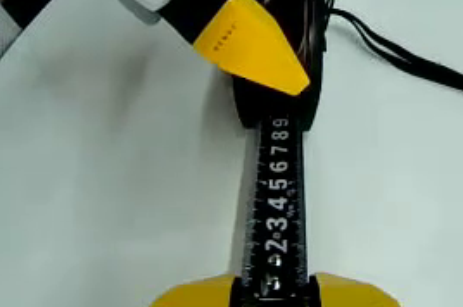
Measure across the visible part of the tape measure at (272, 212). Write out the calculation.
True span ≈ 2.0 cm
Opposite edges: (251, 212), (304, 212)
Span in pixels = 304 - 251 = 53 px
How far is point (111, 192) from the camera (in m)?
0.171
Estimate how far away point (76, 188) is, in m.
0.171
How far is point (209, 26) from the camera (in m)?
0.152
